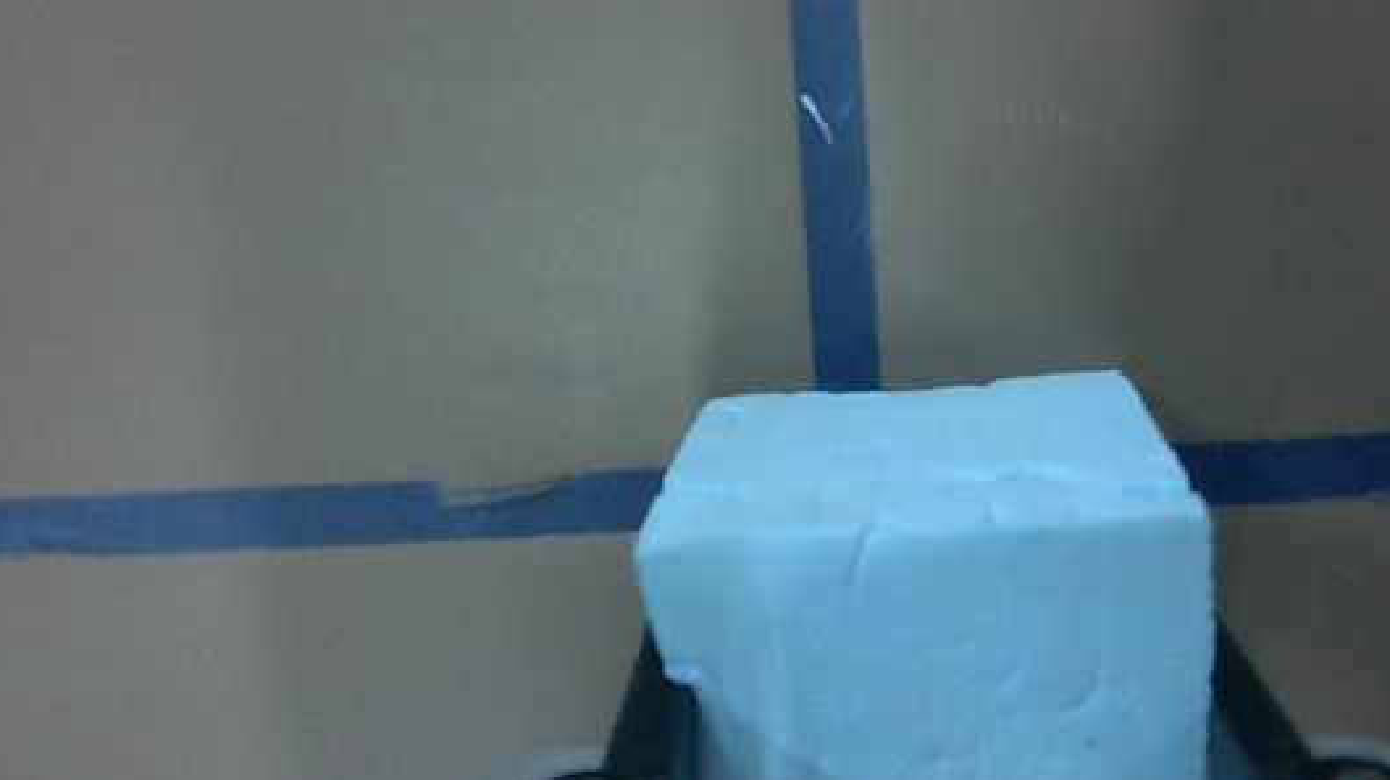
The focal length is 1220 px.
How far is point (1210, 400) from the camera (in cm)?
18.0
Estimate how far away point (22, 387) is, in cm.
19.0
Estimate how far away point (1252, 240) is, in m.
0.18
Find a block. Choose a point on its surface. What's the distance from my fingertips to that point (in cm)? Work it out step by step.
Where the fingertips would meet: pixel (929, 670), depth ≈ 16.0 cm
Block: pixel (928, 602), depth ≈ 12.1 cm
Ahead = object depth − fingertip depth = 12.1 − 16.0 = -3.9 cm
Right of the fingertips ≈ -0.3 cm
Down from the fingertips ≈ -2.1 cm
Total distance = √(ahead² + right² + down²) = √((-3.9)² + (-0.3)² + (-2.1)²) = 4.4 cm
